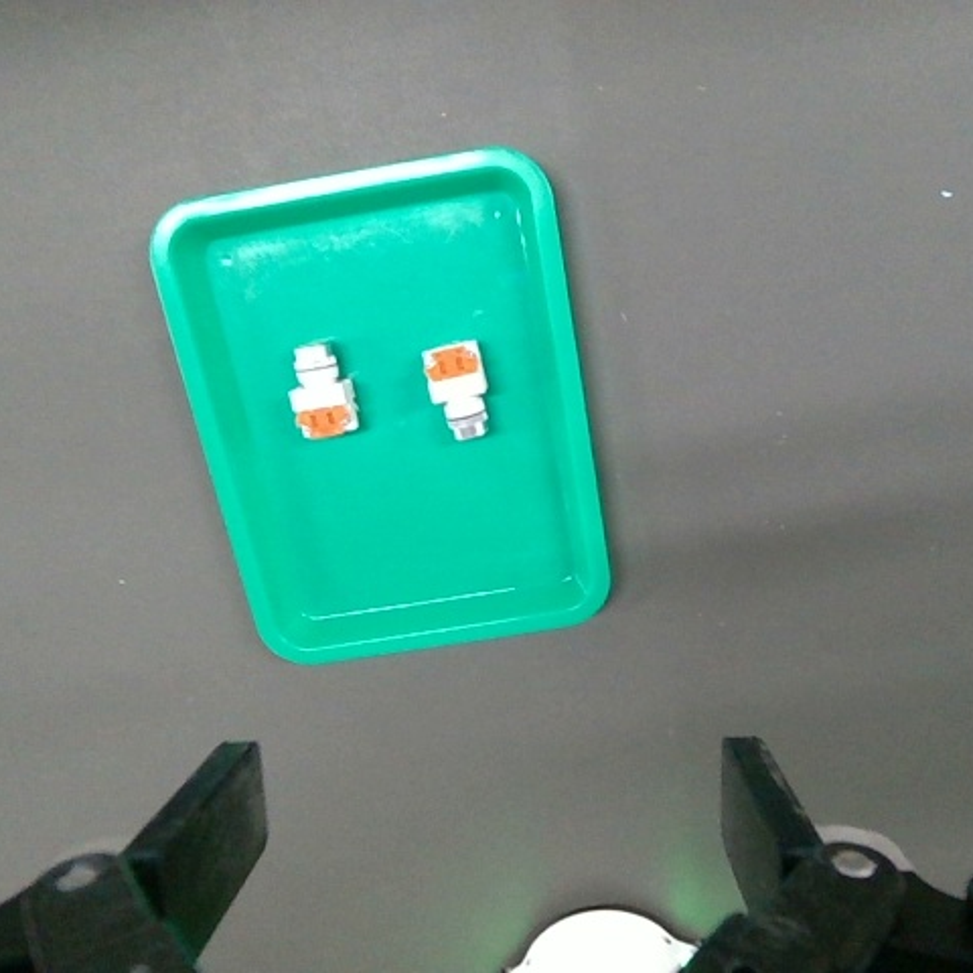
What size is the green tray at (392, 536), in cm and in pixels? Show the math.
Actual span ≈ 33.0 cm
Opposite edges: (343, 175), (424, 647)
Apparent span = sqrt((424 - 343)^2 + (647 - 175)^2) = 479 px
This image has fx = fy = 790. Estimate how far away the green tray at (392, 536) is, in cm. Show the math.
Distance = focal length * actual span / apparent span = 790 * 33.0 / 479 = 54.4 cm
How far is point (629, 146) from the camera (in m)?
0.513
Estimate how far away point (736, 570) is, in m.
0.599
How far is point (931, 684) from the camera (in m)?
0.628
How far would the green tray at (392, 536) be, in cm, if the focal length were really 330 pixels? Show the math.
Distance = focal length * actual span / apparent span = 330 * 33.0 / 479 = 22.7 cm
